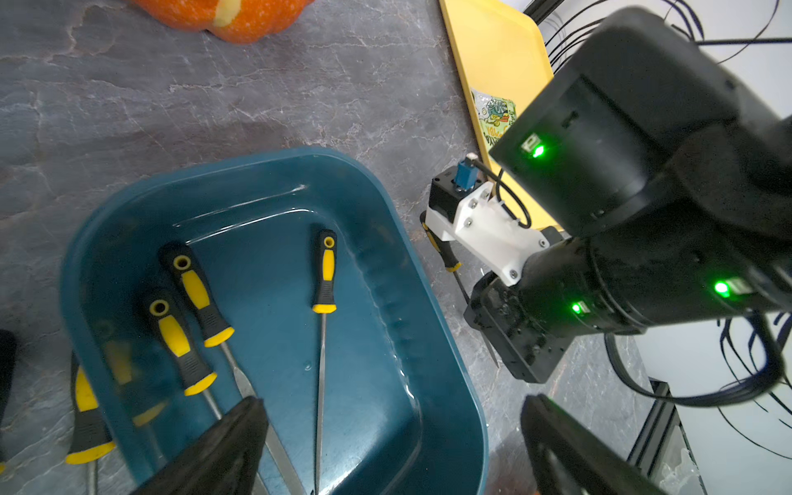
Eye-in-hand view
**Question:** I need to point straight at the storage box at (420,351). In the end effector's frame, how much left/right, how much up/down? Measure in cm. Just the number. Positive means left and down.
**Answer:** -2.1, 7.5

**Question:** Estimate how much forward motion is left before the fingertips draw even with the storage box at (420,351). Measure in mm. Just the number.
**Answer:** 97

